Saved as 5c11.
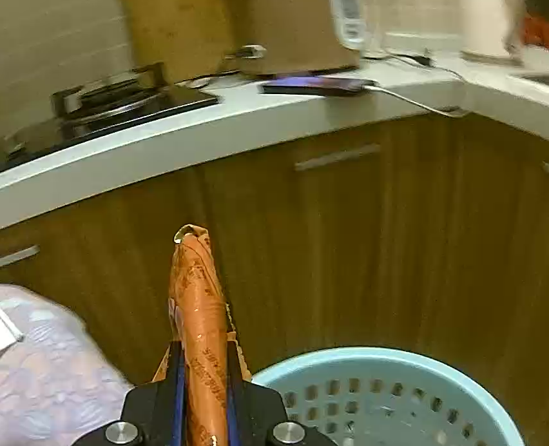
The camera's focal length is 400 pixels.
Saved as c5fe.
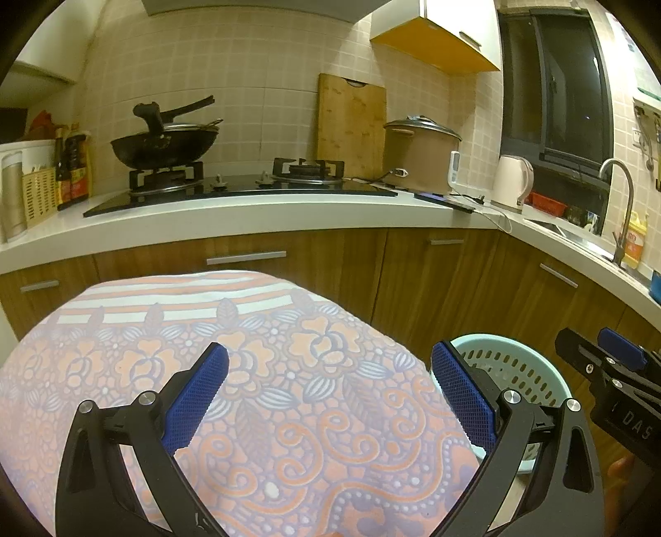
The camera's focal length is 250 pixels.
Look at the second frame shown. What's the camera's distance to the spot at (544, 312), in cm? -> 55.2
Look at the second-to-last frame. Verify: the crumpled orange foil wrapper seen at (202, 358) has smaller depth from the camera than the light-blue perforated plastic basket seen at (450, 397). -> yes
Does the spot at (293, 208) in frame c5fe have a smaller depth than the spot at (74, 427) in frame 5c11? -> no
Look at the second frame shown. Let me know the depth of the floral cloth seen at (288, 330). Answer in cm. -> 29.0
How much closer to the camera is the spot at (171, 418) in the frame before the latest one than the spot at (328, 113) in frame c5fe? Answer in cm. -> 77.1
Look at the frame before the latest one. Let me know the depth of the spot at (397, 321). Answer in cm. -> 79.0
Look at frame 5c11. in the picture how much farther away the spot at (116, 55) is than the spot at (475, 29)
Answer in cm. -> 13.3
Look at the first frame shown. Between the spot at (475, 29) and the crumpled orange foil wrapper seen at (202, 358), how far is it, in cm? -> 94.9
